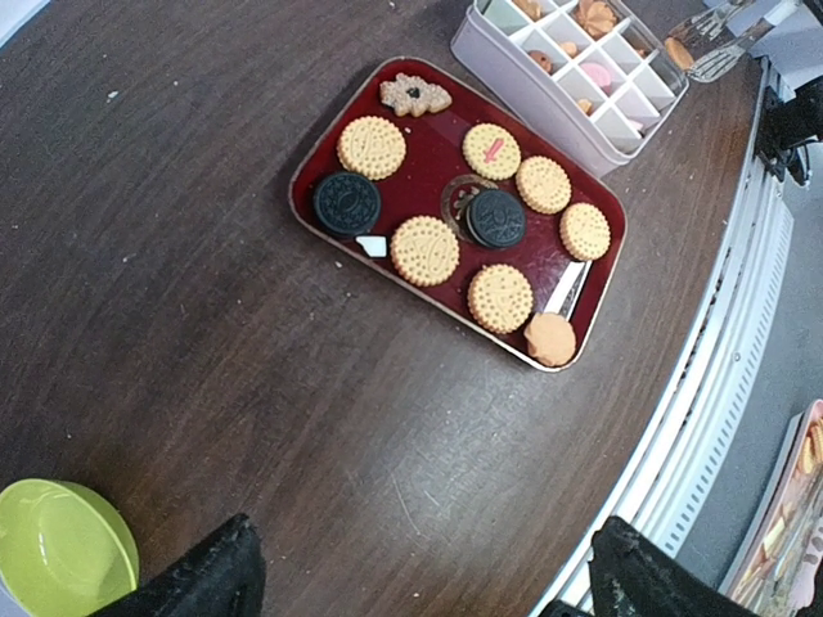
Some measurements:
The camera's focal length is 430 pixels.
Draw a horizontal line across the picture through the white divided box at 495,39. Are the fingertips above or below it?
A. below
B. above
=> A.
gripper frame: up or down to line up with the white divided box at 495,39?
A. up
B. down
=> A.
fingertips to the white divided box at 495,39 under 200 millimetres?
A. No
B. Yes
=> A.
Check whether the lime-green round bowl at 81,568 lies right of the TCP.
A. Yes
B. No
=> B.
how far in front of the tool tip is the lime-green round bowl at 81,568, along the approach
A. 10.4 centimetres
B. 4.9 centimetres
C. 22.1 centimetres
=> B.
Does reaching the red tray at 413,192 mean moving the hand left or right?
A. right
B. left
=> B.
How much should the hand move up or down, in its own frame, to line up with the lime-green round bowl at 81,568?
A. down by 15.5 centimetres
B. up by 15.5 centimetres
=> A.
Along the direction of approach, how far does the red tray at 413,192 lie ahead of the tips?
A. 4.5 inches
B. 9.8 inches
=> B.
